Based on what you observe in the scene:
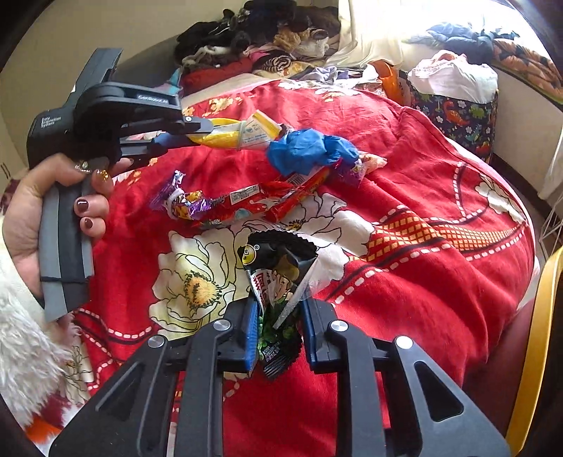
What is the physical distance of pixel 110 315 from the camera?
0.140 m

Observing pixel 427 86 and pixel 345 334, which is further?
pixel 427 86

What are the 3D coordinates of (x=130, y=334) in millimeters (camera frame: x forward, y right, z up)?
(133, -126, -87)

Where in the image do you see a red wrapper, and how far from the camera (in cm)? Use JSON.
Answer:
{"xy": [267, 200], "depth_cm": 15.1}

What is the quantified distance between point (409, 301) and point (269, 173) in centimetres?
17.8

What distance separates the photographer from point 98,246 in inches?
8.34

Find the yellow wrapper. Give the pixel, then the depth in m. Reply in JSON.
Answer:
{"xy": [243, 135], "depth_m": 0.208}

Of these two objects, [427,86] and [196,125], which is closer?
[196,125]

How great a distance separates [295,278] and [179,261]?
3.74 inches

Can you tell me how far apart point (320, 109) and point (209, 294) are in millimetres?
311

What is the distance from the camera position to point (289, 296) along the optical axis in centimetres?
9.6

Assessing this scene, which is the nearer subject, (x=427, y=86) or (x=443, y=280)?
(x=443, y=280)

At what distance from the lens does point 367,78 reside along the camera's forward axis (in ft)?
3.273

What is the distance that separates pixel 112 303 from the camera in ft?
0.488

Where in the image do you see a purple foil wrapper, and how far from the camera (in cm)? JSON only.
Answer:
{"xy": [183, 202], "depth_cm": 16.3}

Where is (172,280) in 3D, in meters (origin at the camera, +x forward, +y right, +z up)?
(0.148, -0.083, -0.038)

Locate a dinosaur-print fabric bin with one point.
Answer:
(457,116)

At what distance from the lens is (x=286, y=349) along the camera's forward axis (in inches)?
3.66

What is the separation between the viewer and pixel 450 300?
0.108 m

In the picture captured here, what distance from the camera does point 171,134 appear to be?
0.168 metres

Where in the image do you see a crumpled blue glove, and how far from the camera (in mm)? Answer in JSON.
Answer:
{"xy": [310, 149], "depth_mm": 162}

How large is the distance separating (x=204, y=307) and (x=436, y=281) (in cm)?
15.6
